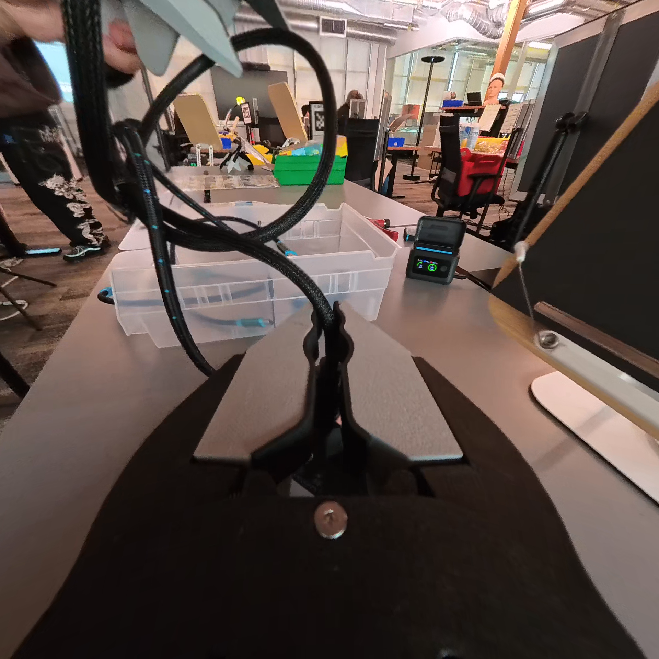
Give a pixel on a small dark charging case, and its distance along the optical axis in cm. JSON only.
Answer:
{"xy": [433, 255], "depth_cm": 43.3}

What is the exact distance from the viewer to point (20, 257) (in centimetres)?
230.2

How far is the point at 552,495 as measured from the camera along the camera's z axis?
0.198 metres

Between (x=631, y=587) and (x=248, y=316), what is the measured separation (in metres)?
0.347

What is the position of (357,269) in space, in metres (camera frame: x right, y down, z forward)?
(0.031, -0.066, 0.303)

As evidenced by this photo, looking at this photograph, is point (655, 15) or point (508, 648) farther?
point (655, 15)

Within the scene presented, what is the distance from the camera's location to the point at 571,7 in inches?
165.13

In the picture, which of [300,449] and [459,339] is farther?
[459,339]

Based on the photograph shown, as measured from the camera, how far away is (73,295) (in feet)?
6.090

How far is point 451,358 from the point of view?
0.313 m

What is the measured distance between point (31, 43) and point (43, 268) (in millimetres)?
2789

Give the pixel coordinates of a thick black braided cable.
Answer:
(329, 147)

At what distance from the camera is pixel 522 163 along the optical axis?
2.208 ft

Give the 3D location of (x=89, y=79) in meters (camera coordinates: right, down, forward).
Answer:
(-0.073, -0.076, 0.083)

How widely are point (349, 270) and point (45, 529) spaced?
304 millimetres

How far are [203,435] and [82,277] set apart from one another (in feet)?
8.913

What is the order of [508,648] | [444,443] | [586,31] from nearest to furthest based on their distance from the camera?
[508,648], [444,443], [586,31]

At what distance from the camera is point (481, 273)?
493mm

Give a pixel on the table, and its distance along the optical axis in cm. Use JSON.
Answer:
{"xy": [446, 342], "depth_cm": 33.6}

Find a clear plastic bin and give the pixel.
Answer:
[356, 249]

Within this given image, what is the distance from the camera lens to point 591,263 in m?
0.190
